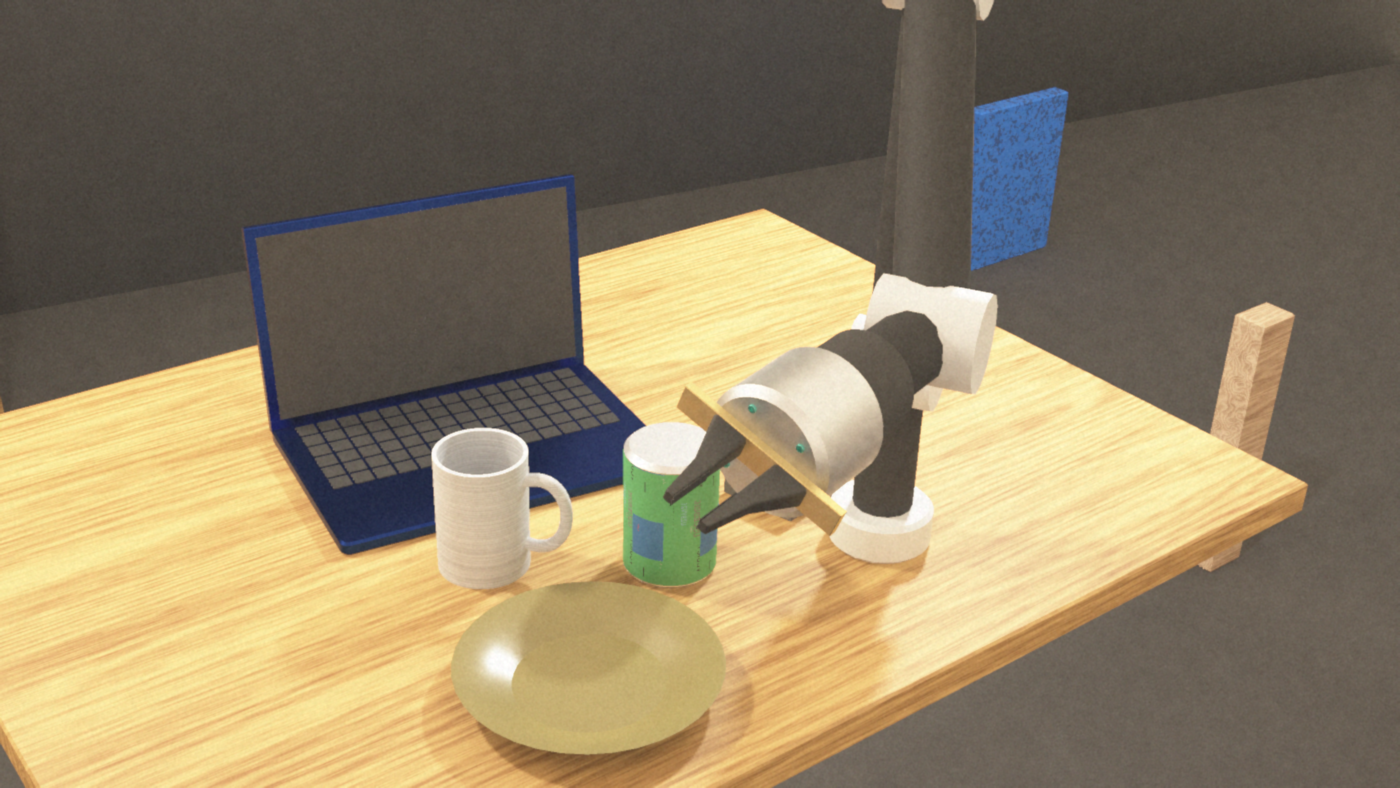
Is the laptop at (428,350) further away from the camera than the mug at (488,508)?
Yes.
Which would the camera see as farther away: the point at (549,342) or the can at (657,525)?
The point at (549,342).
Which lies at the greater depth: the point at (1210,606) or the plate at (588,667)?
The point at (1210,606).
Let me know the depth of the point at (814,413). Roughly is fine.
0.9 m.
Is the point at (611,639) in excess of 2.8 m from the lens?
No.
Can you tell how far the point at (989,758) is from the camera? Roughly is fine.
2.3 m.
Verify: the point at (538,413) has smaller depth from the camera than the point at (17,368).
Yes.
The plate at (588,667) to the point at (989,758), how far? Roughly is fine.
1.3 m.
